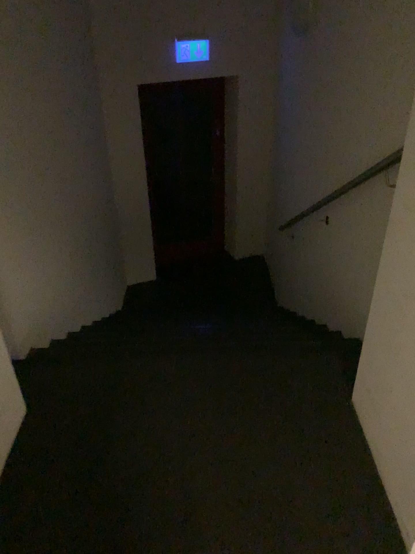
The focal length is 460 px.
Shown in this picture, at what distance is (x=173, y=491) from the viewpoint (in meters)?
1.44

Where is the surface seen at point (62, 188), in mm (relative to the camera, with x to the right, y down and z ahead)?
(-902, -518, 2871)

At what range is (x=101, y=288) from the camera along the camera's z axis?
153 inches

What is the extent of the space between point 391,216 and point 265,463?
884mm

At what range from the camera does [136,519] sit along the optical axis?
53.8 inches

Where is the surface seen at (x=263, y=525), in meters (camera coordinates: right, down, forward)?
(0.17, 0.75, 1.35)

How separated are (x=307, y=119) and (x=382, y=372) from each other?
225 cm

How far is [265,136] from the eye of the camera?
4.90m

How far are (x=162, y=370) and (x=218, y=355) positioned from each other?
283 millimetres

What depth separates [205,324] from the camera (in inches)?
116

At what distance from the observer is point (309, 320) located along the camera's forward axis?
316 cm

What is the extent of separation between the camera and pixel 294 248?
3.76 m

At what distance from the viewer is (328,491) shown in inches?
56.2

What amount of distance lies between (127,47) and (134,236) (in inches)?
73.1

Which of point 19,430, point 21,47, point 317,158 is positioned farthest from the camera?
point 317,158

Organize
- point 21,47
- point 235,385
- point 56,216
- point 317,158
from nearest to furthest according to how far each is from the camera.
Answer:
point 235,385 → point 21,47 → point 56,216 → point 317,158

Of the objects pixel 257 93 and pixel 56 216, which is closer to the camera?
pixel 56 216

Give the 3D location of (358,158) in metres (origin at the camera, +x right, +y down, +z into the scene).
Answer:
(0.72, -0.53, 2.15)

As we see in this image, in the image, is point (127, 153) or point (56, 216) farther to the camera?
point (127, 153)

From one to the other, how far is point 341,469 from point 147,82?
3743mm

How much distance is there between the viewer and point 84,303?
10.7ft

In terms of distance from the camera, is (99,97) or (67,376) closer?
(67,376)

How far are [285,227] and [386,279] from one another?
2770mm
